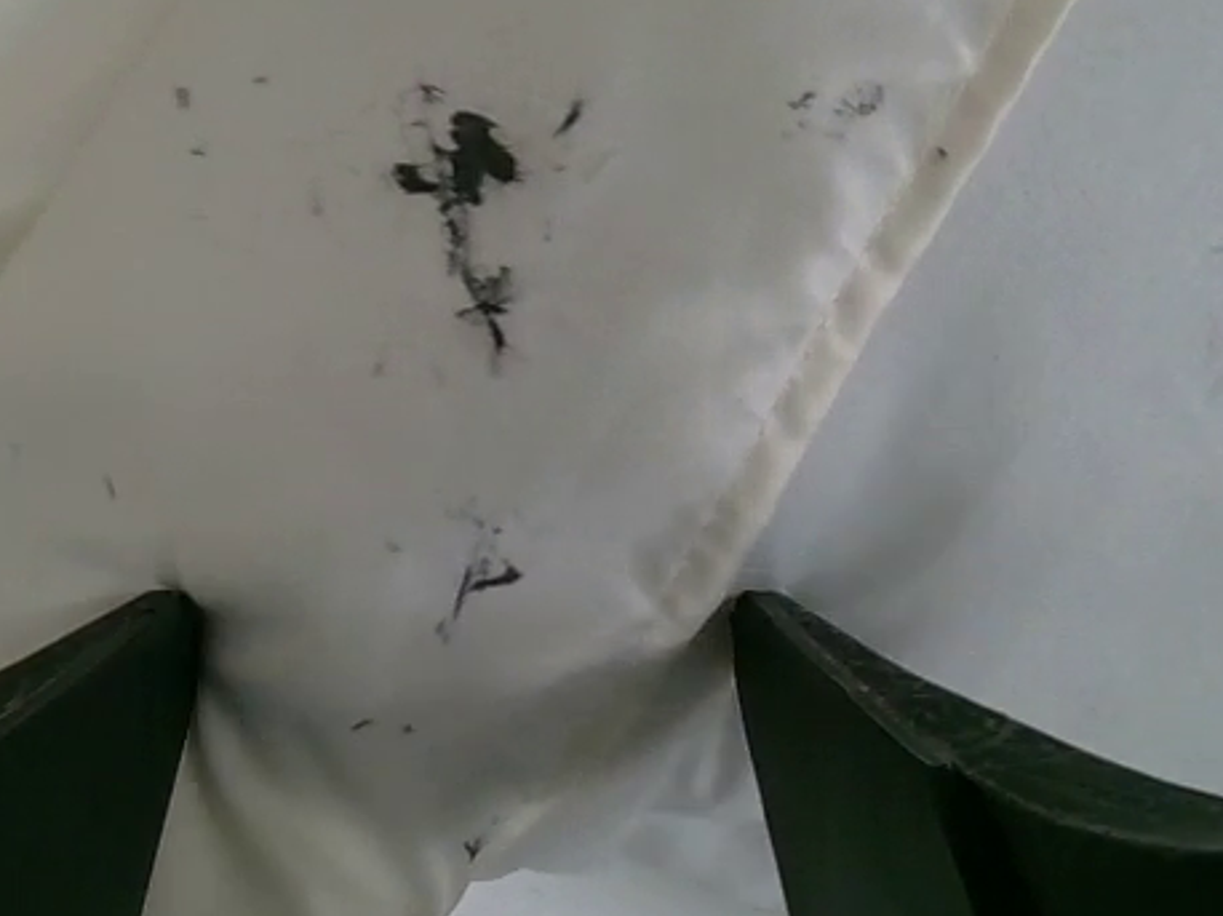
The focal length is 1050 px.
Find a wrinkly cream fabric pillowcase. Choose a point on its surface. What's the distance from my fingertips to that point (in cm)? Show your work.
Where the fingertips would meet: pixel (463, 612), depth ≈ 14.9 cm
Wrinkly cream fabric pillowcase: pixel (428, 324), depth ≈ 14.5 cm
Forward = object depth − fingertip depth = 14.5 − 14.9 = -0.4 cm
Right of the fingertips ≈ -0.5 cm
Down from the fingertips ≈ -4.0 cm
Distance = √(forward² + right² + down²) = √((-0.4)² + (-0.5)² + (-4.0)²) = 4.1 cm
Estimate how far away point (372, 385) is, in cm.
14.5
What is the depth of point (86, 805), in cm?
11.2
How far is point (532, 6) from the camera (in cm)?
14.4
